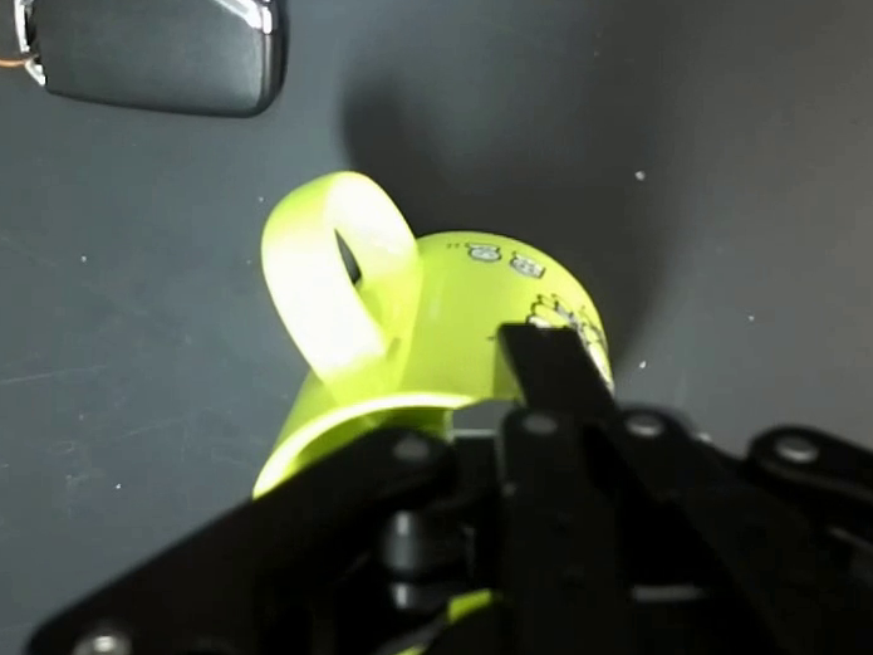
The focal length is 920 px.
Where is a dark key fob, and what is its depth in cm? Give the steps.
Location: (152, 42)
Edge pixels: (21, 41), (282, 45)
Size in the image = √((282 − 21)² + (45 − 41)²) = 261 px
Physical size ≈ 7.4 cm
Depth = focal length × physical size / size in the image = 920 × 7.4 / 261 = 26.1 cm
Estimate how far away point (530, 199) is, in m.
0.265
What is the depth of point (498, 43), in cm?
24.9
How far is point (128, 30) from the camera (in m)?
0.250
